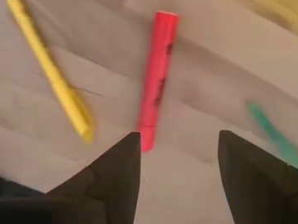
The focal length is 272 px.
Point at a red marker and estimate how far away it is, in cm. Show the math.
Location: (158, 80)
Endpoints: (144, 150), (167, 13)
Span in the image = √((167 − 144)² + (150 − 13)²) = 139 px
Real span ≈ 11.7 cm
Distance = focal length × real span ÷ span in the image = 272 × 11.7 ÷ 139 = 22.9 cm
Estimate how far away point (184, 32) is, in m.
0.22
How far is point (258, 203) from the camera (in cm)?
7.4
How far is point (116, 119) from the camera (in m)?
0.25
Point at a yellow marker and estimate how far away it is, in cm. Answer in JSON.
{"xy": [50, 67], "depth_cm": 21.9}
